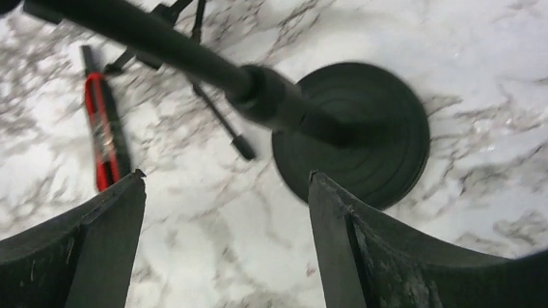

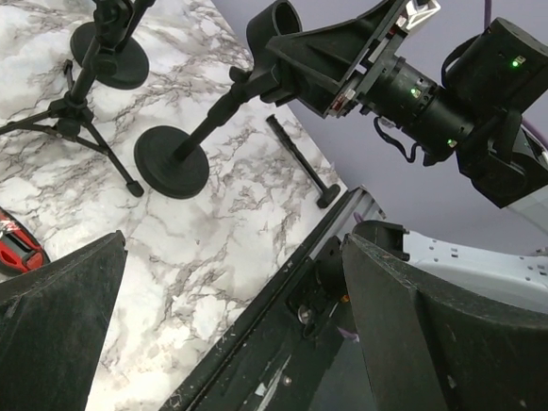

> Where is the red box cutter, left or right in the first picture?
left
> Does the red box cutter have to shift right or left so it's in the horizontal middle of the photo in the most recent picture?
right
